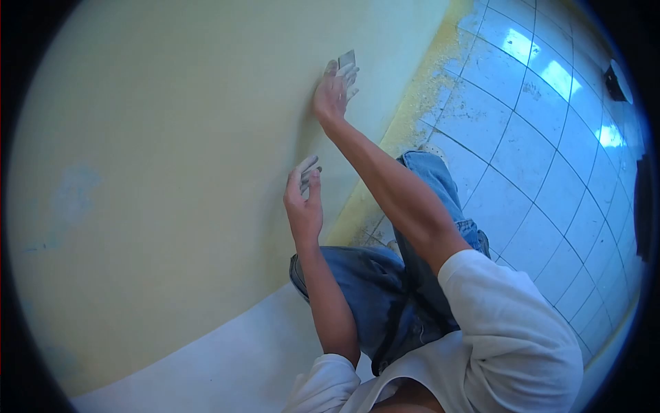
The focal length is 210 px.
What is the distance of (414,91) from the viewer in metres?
0.805

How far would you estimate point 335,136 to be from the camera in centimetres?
36.4

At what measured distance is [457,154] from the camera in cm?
77.1

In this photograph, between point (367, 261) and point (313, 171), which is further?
point (367, 261)

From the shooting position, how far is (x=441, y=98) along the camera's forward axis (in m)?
0.754

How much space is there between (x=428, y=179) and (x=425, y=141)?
0.602m

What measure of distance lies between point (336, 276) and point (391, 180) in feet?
0.821

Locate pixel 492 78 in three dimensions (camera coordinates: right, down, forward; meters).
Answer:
(0.740, -0.585, 0.598)

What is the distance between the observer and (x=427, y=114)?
806 mm

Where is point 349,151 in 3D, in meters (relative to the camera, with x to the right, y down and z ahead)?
(0.036, -0.098, 0.355)

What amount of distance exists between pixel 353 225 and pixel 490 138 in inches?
31.49

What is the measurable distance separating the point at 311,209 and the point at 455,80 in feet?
2.961

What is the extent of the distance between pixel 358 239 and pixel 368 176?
761 millimetres

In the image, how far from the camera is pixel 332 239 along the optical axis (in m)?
1.134

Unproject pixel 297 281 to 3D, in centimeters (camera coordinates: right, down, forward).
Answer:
(-7.0, 16.4, 44.6)

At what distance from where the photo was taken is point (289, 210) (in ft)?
1.251

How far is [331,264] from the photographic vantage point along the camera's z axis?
18.01 inches

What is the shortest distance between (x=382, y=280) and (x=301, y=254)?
240 mm

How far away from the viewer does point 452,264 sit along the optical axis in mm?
207
